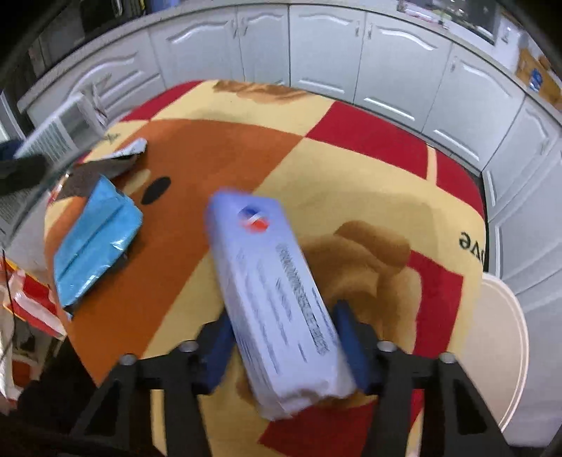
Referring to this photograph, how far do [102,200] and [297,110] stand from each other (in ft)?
0.74

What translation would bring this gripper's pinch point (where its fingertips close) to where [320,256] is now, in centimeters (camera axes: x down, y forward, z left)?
(-3.3, 0.6, -2.3)

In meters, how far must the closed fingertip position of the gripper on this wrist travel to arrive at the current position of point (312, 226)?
0.06

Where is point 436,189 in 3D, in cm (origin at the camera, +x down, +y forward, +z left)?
(-5.6, 15.9, -14.2)

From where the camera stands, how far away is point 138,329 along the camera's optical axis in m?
0.11

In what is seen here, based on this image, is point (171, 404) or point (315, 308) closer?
point (171, 404)

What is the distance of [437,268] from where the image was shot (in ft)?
0.42

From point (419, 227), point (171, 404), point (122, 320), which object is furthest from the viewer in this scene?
point (419, 227)

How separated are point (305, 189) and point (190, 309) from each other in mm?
117

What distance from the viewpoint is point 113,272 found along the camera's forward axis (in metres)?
0.13

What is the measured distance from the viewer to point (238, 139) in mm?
193

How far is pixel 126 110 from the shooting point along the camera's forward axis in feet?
1.53

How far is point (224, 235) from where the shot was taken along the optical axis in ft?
0.36

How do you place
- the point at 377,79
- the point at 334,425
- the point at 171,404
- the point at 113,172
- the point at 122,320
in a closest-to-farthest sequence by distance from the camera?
1. the point at 171,404
2. the point at 334,425
3. the point at 122,320
4. the point at 113,172
5. the point at 377,79

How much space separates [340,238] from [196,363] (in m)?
0.11

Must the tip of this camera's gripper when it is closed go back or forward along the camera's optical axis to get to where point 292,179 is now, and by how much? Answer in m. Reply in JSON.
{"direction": "forward", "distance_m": 0.035}

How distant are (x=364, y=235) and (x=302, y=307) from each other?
0.07 meters

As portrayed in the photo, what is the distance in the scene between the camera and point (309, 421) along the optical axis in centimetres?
9.2

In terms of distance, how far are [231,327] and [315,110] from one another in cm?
24.2

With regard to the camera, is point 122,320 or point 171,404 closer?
point 171,404

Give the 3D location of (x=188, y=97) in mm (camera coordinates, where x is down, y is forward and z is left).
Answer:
(-252, 268, 156)

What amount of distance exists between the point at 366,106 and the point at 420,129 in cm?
36.1

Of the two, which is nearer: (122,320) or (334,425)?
(334,425)

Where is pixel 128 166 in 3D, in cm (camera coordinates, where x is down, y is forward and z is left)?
(-9.2, 18.1, 16.9)

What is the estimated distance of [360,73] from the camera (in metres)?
0.88

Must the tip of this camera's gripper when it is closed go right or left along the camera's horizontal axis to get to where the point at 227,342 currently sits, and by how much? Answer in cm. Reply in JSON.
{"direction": "left", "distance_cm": 2.7}

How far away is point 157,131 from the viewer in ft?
0.73
